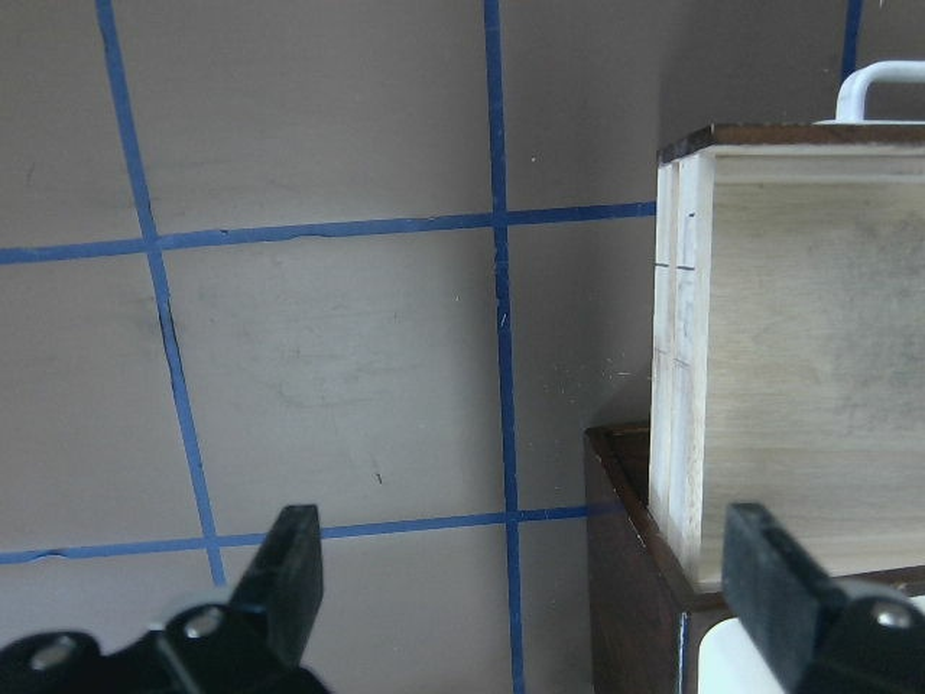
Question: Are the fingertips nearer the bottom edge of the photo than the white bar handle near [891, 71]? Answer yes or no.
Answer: Yes

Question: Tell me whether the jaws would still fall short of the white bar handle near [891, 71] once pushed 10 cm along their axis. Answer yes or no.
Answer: Yes

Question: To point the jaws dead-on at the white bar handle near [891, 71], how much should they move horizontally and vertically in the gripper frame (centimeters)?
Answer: 18.6 cm to the right, then 13.4 cm up

